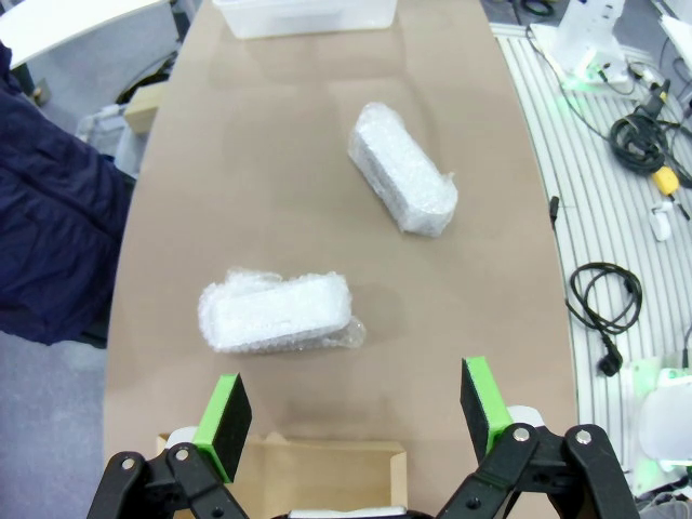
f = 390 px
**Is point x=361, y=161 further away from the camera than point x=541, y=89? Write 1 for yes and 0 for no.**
0

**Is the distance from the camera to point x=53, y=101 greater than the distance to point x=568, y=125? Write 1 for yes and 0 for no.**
1

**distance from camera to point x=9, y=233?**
39.8 centimetres.

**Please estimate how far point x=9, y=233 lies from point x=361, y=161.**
50.7 centimetres.

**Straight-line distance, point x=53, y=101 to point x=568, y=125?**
284.2 centimetres.

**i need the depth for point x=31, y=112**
42.4 centimetres.

